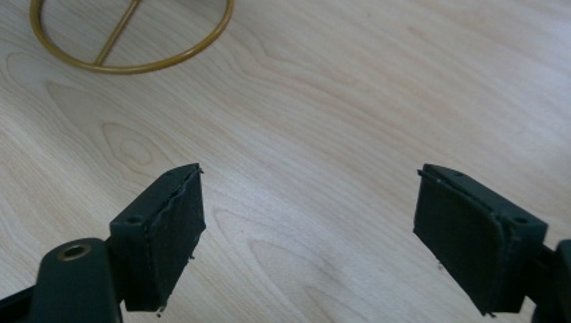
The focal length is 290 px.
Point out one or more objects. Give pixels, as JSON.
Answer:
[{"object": "ring", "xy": [136, 41]}]

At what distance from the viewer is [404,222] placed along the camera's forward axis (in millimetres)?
180

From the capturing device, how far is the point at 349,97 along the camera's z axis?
0.711 ft

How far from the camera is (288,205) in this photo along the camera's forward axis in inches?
7.07

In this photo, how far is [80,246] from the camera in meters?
0.062

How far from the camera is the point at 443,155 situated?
0.202 meters

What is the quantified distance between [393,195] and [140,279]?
0.159 meters

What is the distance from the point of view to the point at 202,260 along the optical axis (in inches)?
6.43

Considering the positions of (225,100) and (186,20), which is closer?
(225,100)

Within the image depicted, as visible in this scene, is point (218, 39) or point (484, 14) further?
point (484, 14)

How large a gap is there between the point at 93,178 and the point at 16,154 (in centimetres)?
5.3

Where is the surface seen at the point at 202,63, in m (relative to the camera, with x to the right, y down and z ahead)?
(-0.062, -0.074, 0.221)

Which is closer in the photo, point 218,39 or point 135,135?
point 135,135

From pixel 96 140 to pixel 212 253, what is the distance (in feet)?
0.354

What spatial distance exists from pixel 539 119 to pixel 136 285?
281 millimetres

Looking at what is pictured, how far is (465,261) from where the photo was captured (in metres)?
0.075

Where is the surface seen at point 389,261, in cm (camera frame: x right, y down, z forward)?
(6.1, 5.9, 17.0)

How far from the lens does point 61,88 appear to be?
0.672 feet
